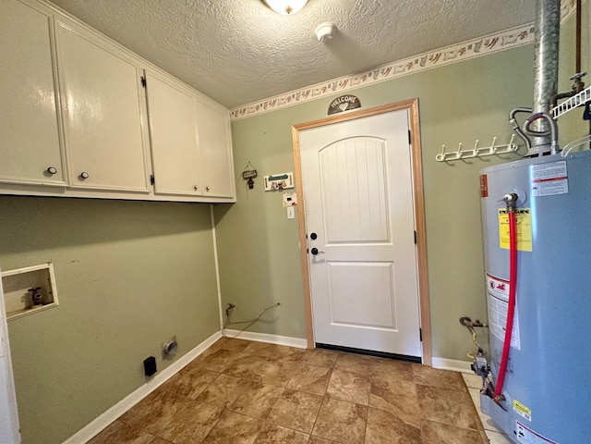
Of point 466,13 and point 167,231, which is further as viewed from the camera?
point 167,231

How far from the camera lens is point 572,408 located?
912 mm

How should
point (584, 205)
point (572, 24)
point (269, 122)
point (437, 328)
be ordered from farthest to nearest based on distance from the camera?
1. point (269, 122)
2. point (437, 328)
3. point (572, 24)
4. point (584, 205)

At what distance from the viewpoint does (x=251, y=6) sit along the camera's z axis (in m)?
1.20

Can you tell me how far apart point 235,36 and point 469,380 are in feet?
9.07

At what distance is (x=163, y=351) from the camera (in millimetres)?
1840

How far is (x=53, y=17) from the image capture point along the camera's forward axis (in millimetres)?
1097

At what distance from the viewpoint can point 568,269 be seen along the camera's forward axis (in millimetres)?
897

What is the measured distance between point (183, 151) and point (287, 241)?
117cm

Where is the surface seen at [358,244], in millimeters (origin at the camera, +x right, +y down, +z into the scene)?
(542, 194, 1951)

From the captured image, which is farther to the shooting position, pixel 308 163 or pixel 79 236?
pixel 308 163

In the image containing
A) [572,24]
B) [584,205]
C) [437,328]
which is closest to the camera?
[584,205]

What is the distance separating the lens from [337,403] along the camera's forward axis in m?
1.49

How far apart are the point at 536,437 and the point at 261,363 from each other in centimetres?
169

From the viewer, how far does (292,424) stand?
136cm

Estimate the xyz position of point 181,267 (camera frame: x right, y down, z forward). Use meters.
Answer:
(-1.03, 0.41, 2.06)

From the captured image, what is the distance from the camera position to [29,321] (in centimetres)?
117

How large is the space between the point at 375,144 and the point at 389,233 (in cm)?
73

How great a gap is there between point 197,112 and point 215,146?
12.2 inches

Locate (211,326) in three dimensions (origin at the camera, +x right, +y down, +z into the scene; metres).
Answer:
(-0.86, 1.08, 2.36)

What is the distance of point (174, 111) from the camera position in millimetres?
1730

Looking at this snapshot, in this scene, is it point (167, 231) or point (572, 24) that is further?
point (167, 231)

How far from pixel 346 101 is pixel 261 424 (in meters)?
2.38
